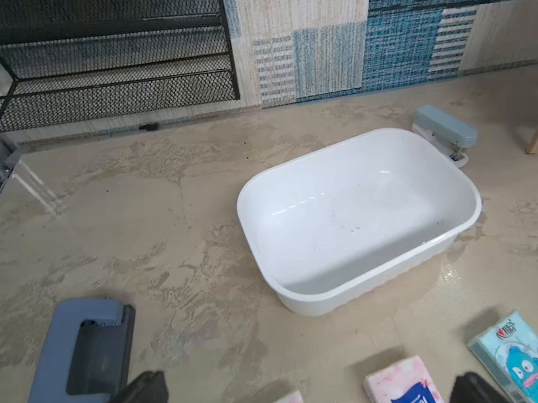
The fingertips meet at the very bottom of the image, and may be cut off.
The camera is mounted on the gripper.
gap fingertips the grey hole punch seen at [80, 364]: 11.3in
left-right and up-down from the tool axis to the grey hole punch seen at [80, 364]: left: 8.3in / down: 5.9in
